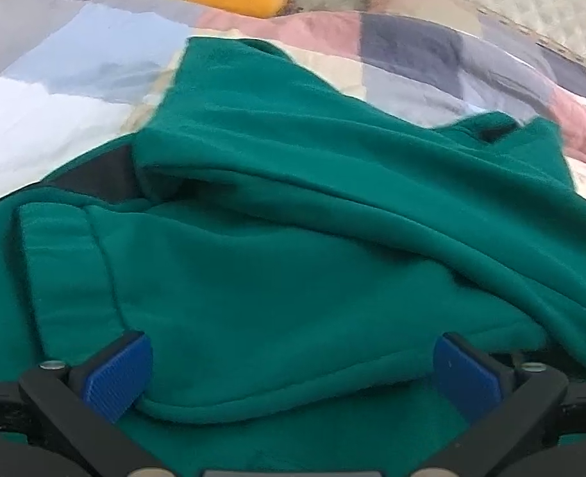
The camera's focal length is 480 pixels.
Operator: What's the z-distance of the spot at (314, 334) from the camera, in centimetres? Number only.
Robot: 21.2
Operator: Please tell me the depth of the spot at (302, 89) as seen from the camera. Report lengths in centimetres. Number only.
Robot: 37.2
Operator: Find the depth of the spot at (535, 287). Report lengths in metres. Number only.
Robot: 0.246
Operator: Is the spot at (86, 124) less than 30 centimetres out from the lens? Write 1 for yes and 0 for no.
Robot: 0
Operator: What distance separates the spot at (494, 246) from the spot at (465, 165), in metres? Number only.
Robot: 0.060
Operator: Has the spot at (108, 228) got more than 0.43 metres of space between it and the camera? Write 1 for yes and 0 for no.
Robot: 0
